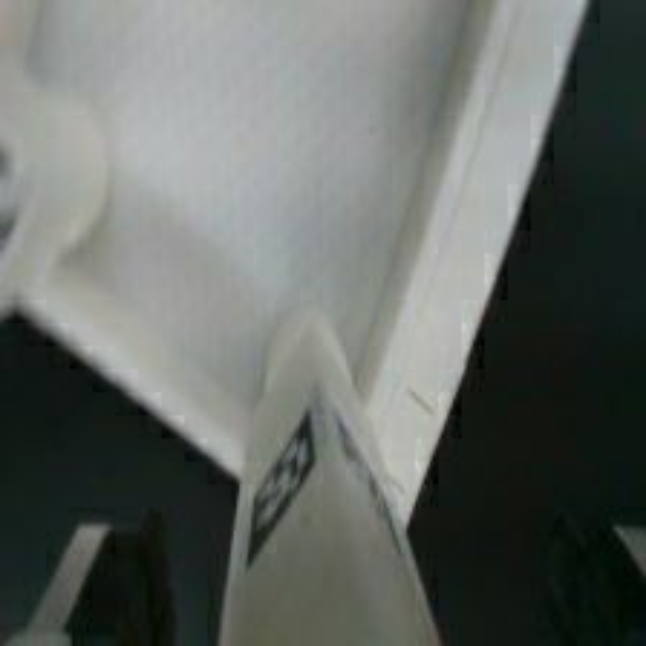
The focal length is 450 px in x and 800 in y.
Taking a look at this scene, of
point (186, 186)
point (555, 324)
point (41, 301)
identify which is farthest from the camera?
point (555, 324)

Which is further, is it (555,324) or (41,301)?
(555,324)

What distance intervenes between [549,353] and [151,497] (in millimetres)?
175

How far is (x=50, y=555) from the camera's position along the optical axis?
0.19 metres

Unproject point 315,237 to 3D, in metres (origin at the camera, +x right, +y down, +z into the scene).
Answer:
(-0.005, -0.018, 0.182)

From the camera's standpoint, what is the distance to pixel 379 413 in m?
0.17

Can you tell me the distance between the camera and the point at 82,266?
173 millimetres

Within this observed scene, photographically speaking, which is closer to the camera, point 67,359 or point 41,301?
point 41,301

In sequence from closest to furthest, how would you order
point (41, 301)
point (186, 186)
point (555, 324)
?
1. point (41, 301)
2. point (186, 186)
3. point (555, 324)

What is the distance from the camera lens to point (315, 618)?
7.4cm

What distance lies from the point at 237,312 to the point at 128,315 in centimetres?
4.1

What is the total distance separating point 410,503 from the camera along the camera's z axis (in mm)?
174

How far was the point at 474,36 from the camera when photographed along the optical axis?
167 mm

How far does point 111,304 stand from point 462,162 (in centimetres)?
13.2

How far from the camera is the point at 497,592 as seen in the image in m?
0.21

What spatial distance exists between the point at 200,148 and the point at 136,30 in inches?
1.24

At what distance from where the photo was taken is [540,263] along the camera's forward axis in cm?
19.6

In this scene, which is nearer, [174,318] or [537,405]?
[174,318]

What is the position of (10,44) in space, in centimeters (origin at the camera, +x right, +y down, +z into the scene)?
(-10.8, -5.2, 15.4)

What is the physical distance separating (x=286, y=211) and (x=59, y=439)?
0.11 meters

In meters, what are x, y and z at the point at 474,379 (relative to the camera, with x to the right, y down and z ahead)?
(0.064, 0.015, 0.199)

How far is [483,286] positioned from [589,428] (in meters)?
0.08

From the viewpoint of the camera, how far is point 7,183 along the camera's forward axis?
102mm
